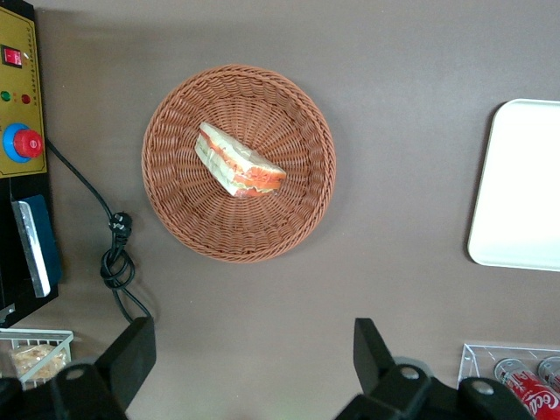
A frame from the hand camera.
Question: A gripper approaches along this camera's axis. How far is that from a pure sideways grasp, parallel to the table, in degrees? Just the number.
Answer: 78

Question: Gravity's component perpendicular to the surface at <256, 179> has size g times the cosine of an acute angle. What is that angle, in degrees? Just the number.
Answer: 63

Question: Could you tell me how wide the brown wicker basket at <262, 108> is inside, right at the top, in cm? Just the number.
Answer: 27.1

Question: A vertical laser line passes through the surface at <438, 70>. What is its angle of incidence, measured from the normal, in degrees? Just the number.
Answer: 0

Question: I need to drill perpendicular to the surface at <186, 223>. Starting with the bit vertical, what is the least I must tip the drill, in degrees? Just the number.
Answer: 58

